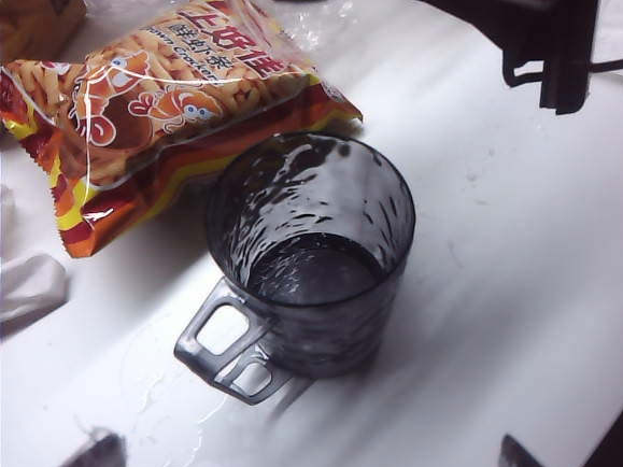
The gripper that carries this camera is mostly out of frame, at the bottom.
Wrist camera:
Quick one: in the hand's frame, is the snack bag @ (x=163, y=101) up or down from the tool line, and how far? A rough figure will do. 3 cm up
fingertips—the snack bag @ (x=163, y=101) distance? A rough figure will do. About 21 cm
